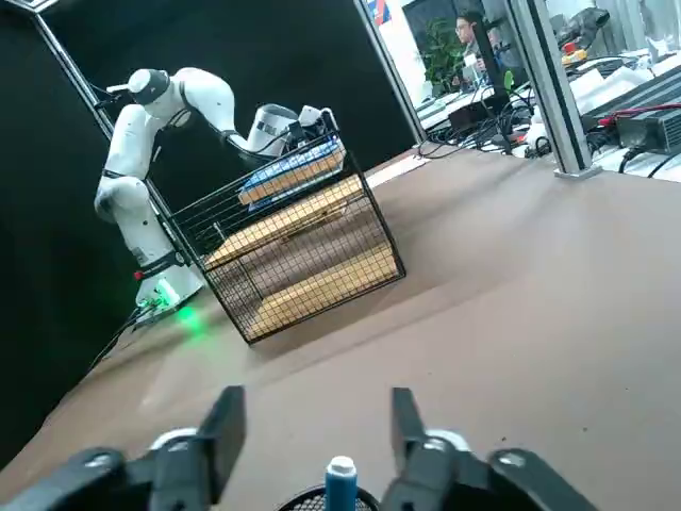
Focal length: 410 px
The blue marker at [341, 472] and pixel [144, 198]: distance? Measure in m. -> My estimate is 1.173 meters.
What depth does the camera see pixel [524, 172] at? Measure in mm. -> About 831 millimeters from the camera.
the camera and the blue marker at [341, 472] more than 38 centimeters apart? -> No.
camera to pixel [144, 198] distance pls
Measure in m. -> Around 1.163 meters.
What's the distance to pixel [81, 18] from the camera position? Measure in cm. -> About 156.0 centimeters from the camera.
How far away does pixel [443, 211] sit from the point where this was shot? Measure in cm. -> Estimated at 86.0 centimeters.
